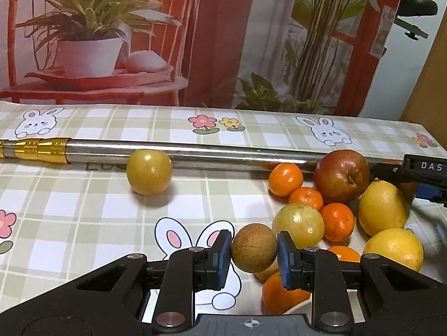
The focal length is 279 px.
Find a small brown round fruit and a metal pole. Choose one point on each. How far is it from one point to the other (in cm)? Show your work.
Small brown round fruit: pixel (253, 252), depth ≈ 13.2 cm
Metal pole: pixel (220, 155), depth ≈ 30.2 cm
Offset in the image plane ≈ 6.7 cm
Depth offset = 30.2 − 13.2 = 17.0 cm
Total distance = √(offset in the image plane² + depth offset²) = √(6.7² + 17.0²) = 18.3 cm
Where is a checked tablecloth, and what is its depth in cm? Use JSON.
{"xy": [71, 210], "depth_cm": 22.7}
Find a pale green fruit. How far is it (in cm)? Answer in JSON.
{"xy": [298, 225], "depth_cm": 23.2}
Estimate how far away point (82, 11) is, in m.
0.402
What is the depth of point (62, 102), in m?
0.505
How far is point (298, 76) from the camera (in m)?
0.652
